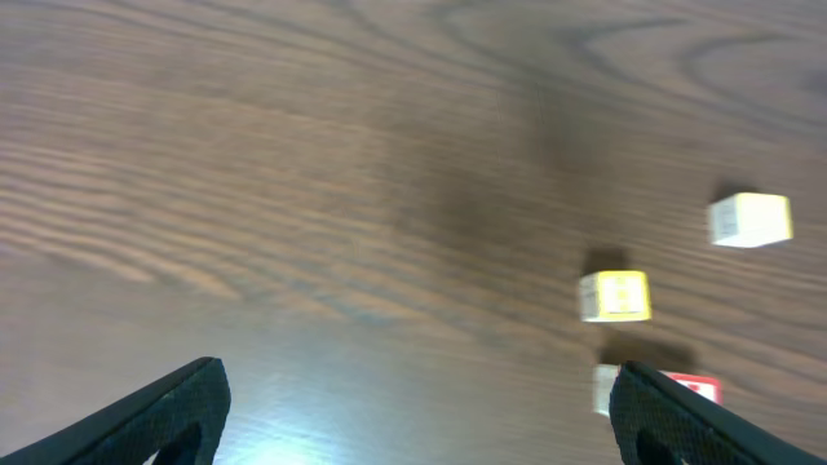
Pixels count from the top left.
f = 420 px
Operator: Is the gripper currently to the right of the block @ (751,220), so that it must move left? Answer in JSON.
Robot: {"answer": false}
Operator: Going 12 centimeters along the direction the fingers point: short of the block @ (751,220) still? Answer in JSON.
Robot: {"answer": true}
